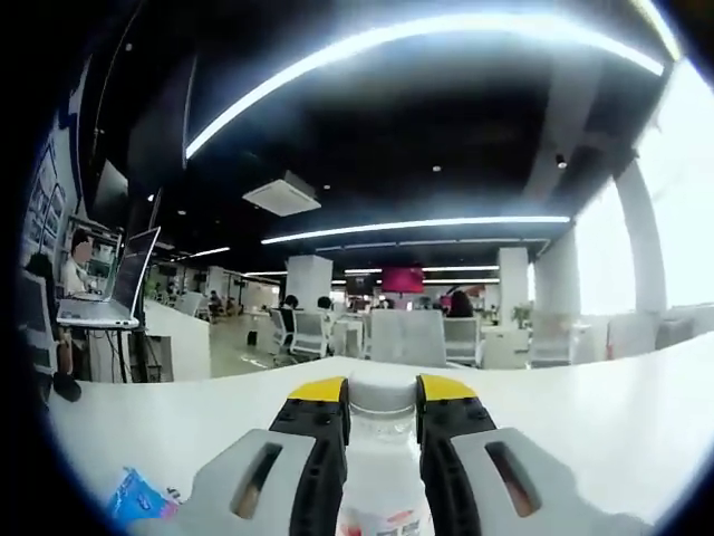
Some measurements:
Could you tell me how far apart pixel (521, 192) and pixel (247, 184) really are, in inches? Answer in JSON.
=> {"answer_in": 162.4}
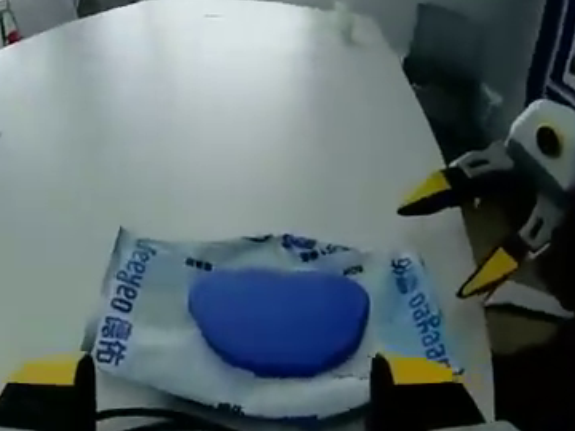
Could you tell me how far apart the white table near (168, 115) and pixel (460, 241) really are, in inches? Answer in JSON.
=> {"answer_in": 14.2}
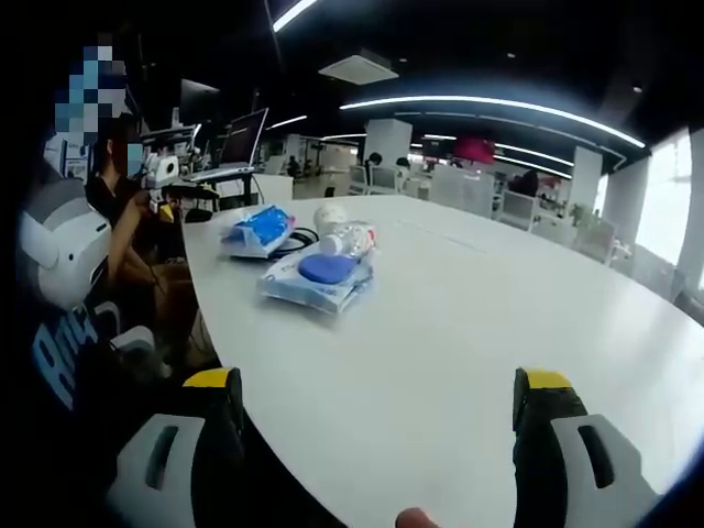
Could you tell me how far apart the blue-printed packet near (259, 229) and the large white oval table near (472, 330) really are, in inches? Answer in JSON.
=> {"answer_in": 13.8}
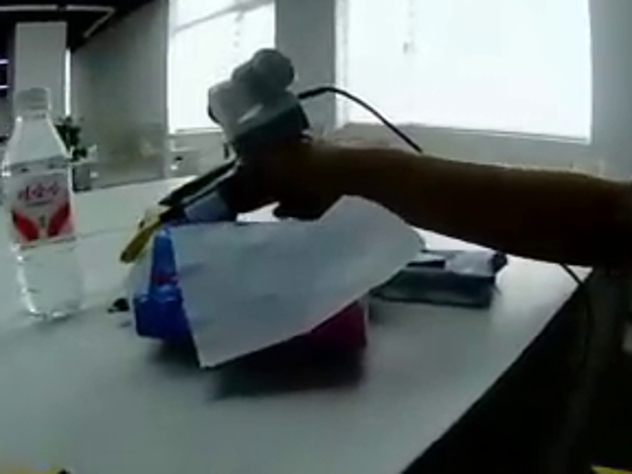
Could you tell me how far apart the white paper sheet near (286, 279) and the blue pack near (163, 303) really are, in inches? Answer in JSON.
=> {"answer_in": 2.9}
